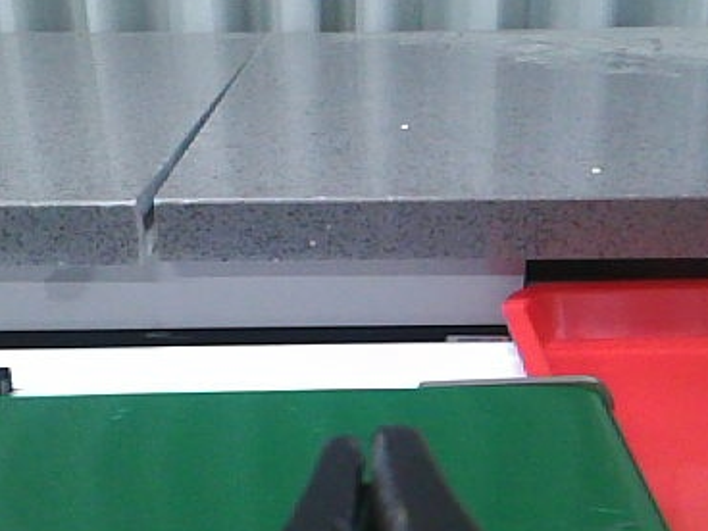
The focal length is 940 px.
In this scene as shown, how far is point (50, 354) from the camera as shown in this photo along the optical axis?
0.556 m

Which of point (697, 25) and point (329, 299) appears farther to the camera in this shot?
point (697, 25)

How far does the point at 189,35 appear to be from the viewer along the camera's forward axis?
1.040m

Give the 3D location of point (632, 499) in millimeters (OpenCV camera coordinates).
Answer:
(92, 78, 314)

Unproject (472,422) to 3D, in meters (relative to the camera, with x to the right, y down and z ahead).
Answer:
(0.045, 0.059, 0.356)

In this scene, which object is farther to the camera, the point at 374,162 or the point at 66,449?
the point at 374,162

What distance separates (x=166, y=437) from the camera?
1.158ft

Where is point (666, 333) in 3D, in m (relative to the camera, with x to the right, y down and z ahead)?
(0.181, 0.039, 0.544)

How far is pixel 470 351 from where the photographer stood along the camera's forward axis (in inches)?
21.80

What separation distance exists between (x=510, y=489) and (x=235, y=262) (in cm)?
27.0

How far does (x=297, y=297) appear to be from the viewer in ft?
1.840

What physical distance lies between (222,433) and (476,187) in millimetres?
242

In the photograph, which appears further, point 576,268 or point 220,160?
point 220,160

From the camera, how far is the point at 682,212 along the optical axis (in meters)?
0.513

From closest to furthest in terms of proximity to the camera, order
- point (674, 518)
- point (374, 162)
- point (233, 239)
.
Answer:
point (674, 518) < point (233, 239) < point (374, 162)

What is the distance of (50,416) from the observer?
1.207 feet

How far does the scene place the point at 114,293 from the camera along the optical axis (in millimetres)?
562

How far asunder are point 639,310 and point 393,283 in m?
0.143

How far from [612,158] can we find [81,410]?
0.362 meters

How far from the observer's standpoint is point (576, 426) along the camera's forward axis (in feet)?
1.154

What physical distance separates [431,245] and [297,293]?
0.088 meters

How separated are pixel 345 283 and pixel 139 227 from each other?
4.79 inches

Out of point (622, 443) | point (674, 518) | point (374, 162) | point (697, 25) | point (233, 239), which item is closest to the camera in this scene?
point (622, 443)
